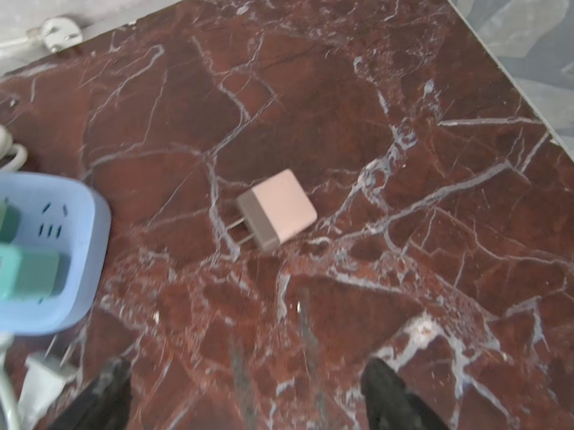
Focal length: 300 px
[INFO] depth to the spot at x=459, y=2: 35 cm.
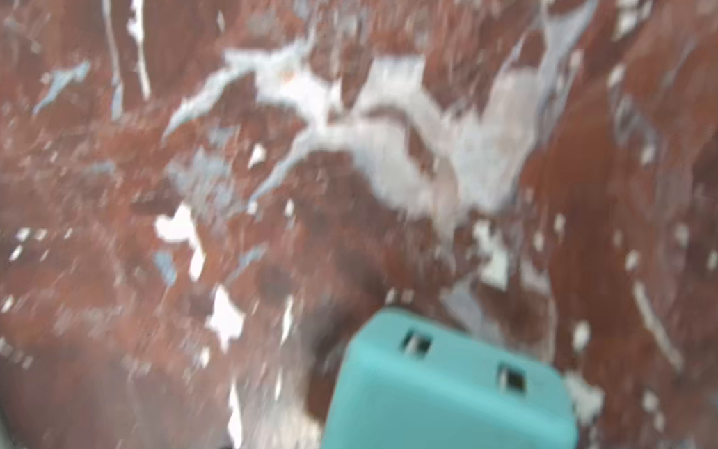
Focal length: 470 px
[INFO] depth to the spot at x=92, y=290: 13 cm.
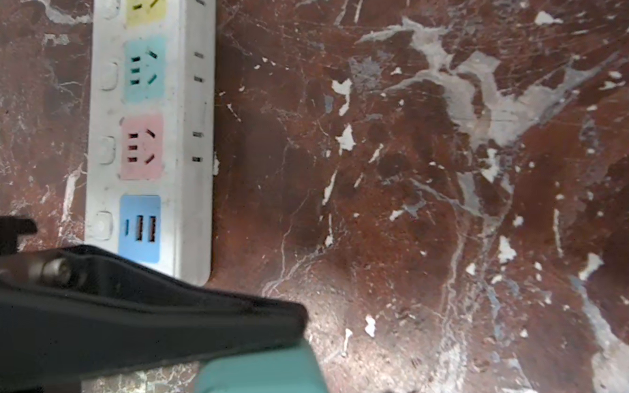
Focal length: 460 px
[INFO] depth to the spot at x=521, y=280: 19 cm.
